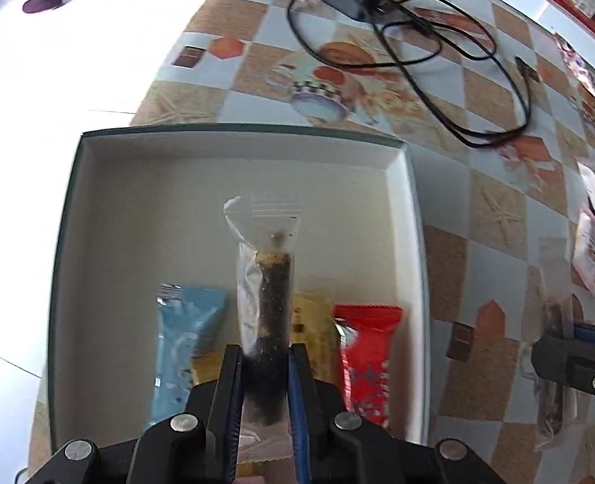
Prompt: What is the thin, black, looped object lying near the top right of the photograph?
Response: A cable

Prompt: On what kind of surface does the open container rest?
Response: A patterned, checkered tablecloth

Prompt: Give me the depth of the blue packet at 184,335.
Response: 0.168m

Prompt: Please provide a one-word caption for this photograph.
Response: Grasping

